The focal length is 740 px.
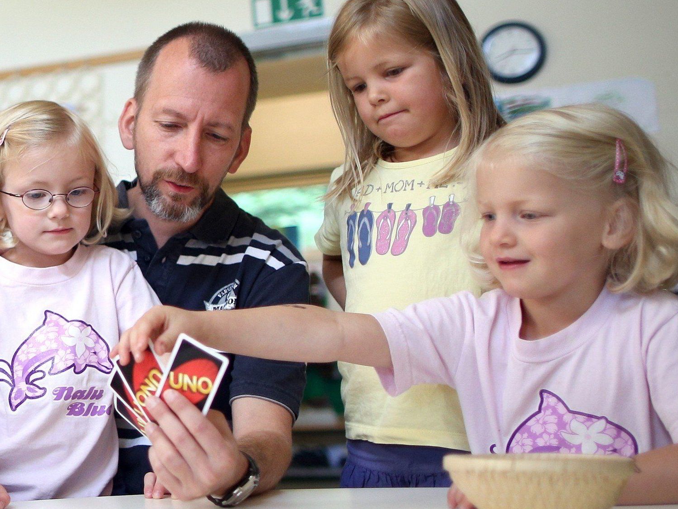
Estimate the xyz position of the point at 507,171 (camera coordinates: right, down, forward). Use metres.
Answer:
(0.27, -0.13, 1.20)

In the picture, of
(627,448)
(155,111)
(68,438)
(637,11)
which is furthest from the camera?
(637,11)

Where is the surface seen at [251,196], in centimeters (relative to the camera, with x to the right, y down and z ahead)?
(-63, -42, 534)

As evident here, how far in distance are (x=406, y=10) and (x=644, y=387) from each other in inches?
34.2

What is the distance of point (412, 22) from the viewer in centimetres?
153

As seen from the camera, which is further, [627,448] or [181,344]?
[627,448]

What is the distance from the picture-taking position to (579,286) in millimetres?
1236

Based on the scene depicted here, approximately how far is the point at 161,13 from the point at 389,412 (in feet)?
10.3

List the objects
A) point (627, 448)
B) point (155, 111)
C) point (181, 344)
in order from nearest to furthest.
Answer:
point (181, 344), point (627, 448), point (155, 111)

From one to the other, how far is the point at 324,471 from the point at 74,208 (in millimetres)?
3570

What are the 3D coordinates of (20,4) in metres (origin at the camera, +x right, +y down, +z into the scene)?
(-1.80, -1.42, 4.18)

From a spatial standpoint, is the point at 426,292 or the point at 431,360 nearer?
the point at 431,360

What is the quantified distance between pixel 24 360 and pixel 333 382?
3.42 m

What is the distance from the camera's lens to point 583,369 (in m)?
1.19

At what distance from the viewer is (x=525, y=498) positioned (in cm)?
82

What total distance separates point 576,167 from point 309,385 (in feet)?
12.4

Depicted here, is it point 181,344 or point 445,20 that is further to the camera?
point 445,20

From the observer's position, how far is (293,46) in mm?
3833

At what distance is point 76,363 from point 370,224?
0.65 m

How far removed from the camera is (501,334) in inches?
50.1

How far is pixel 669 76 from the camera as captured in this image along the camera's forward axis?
339cm

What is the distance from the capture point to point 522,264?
3.91 ft

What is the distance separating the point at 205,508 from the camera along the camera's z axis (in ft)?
3.53
